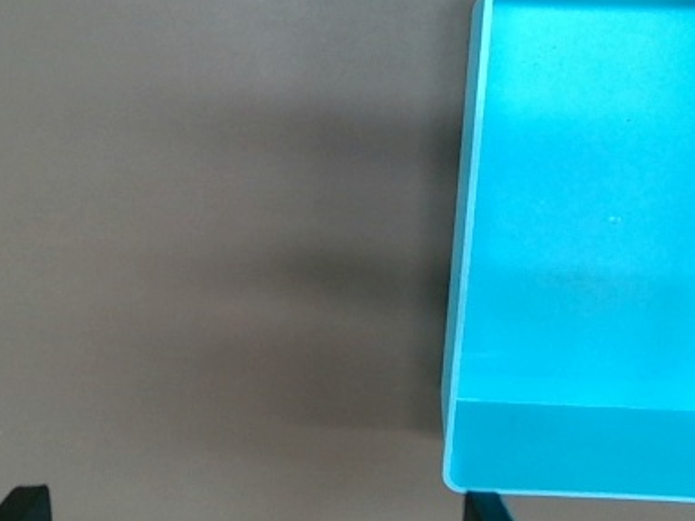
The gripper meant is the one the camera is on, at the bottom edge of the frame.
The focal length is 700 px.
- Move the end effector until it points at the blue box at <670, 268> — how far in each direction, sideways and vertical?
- 0.273 m to the right / 0.010 m up
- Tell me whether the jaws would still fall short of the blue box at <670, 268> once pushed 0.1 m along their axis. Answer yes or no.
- yes
